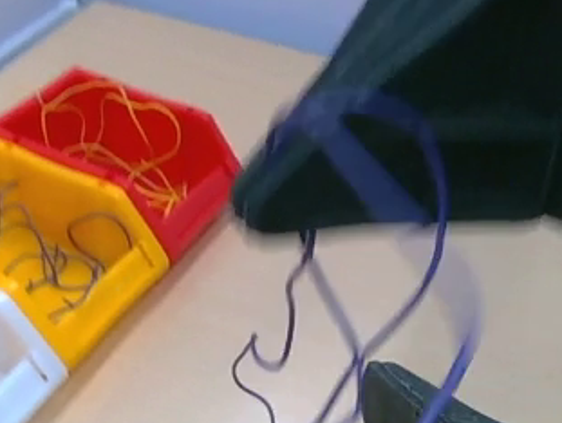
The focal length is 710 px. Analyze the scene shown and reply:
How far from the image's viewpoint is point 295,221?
0.171 meters

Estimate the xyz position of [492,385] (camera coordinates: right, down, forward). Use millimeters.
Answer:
(148, 123, 504)

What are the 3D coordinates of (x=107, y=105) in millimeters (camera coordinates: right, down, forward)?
(-151, -91, 616)

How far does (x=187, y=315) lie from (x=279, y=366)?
80 mm

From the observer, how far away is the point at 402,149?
178mm

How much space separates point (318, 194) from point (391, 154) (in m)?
0.021

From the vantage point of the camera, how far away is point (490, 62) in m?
0.179

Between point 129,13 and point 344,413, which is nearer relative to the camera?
point 344,413

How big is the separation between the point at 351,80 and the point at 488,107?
0.036 m

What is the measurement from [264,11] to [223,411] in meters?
0.543

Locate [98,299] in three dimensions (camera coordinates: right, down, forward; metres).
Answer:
(-0.124, 0.059, 0.467)

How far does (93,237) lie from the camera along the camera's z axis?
20.92 inches

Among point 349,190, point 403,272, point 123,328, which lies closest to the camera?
point 349,190

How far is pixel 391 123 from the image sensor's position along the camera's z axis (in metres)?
0.174

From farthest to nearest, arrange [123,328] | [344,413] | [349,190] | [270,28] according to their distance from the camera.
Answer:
[270,28]
[123,328]
[344,413]
[349,190]

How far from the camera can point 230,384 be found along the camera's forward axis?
0.478 meters

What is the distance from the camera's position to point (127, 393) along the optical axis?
0.462 m

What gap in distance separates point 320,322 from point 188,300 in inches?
3.97

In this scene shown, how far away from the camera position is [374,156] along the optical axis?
0.175 meters

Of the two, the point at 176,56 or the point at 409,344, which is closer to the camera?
the point at 409,344

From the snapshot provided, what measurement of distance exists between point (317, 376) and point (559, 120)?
340mm

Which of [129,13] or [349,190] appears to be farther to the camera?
[129,13]

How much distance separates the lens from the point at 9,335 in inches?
16.62
